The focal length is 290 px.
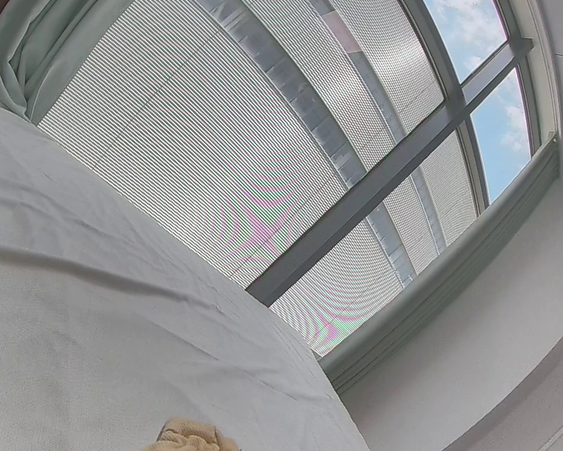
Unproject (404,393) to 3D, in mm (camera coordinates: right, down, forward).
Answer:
(905, 1097, 1766)

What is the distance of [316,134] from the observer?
4.612ft

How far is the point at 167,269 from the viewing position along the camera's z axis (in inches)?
30.44

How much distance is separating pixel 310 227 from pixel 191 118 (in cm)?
81.1

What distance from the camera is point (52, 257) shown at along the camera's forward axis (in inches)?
14.85

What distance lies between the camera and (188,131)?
3.752 ft

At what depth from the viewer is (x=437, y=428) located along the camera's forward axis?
150.1cm

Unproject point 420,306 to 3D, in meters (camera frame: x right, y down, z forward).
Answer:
(0.963, 0.500, 1.885)

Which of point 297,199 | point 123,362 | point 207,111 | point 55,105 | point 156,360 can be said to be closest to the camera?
point 123,362

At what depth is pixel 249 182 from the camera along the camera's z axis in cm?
134.9

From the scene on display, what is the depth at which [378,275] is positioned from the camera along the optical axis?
180.5 centimetres

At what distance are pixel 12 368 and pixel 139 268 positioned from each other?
43.8 centimetres

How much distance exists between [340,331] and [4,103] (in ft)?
6.76

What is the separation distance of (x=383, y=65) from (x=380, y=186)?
1.983ft

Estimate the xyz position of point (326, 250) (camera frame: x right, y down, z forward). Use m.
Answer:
(0.236, 0.127, 1.538)

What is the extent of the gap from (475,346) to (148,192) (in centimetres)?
217.5

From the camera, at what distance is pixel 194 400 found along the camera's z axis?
39.9 cm

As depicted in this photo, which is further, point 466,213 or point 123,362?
point 466,213

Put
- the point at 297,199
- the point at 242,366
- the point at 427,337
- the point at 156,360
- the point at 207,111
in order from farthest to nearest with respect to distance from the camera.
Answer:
the point at 427,337 > the point at 297,199 > the point at 207,111 > the point at 242,366 > the point at 156,360

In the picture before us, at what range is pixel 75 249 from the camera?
456 millimetres

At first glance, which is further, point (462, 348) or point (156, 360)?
point (462, 348)

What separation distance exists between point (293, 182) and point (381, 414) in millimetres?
1648

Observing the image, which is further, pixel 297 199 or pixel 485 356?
pixel 485 356
